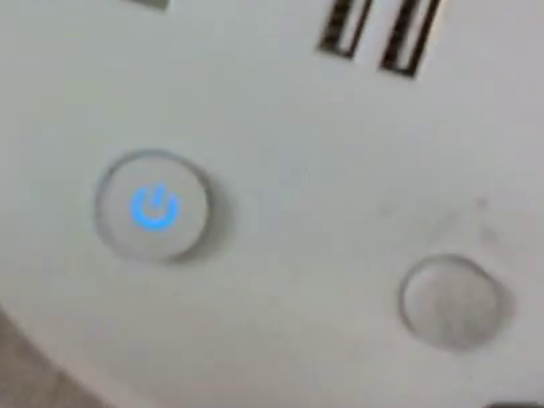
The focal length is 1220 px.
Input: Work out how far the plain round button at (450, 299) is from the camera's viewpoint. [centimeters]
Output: 17.4 cm or so.
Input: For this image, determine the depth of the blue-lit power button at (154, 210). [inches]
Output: 6.6 in.
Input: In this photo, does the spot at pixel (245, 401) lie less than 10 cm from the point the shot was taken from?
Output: no
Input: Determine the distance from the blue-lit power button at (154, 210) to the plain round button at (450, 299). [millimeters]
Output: Straight line: 43 mm.
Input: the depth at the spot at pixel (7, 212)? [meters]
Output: 0.171 m, roughly.
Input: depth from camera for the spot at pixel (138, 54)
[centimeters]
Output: I'd estimate 16.7 cm.
